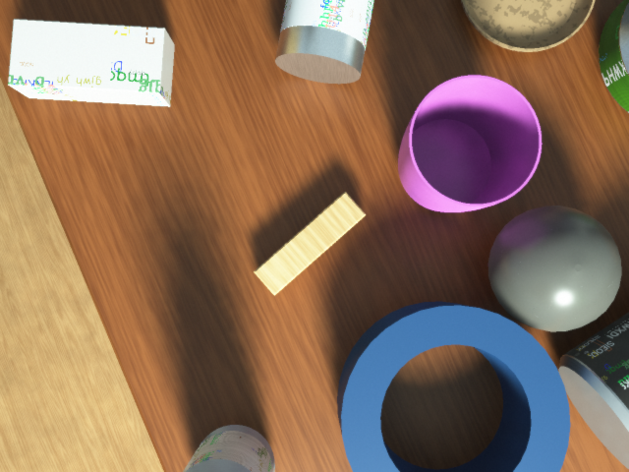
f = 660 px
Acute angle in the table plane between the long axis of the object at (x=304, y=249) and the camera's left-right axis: 41°
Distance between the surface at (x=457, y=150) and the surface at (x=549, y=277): 10 cm
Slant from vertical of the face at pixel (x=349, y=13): 60°
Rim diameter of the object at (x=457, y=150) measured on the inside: 6 cm
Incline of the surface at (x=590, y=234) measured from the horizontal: 35°
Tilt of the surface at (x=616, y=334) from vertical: 15°
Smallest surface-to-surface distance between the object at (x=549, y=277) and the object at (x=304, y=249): 7 cm
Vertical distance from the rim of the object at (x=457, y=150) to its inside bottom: 7 cm
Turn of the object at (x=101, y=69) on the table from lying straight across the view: 3°
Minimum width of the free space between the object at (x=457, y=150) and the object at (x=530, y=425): 5 cm
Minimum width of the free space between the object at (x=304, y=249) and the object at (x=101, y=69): 11 cm
